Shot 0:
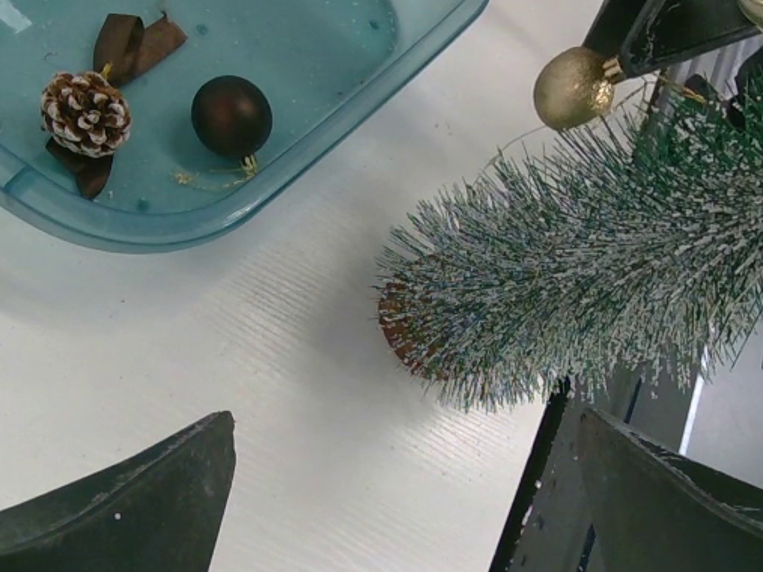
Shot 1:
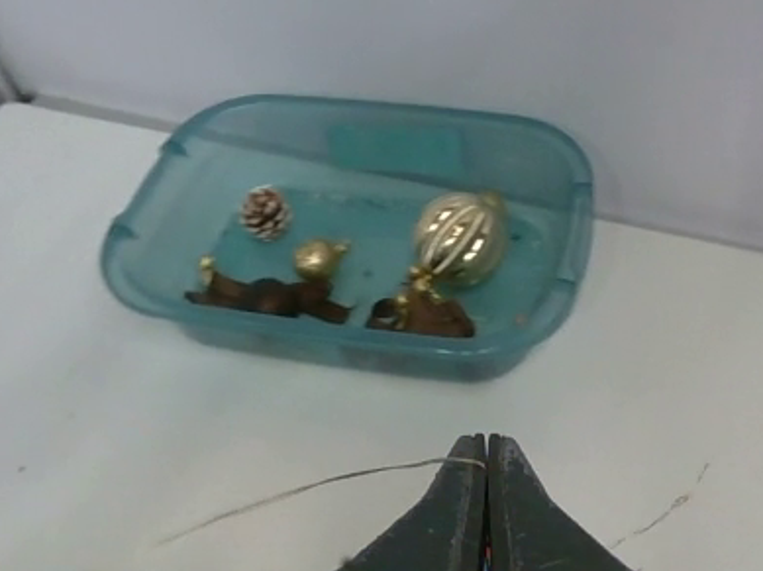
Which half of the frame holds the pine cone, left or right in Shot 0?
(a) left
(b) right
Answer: a
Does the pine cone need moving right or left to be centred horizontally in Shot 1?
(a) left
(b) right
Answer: b
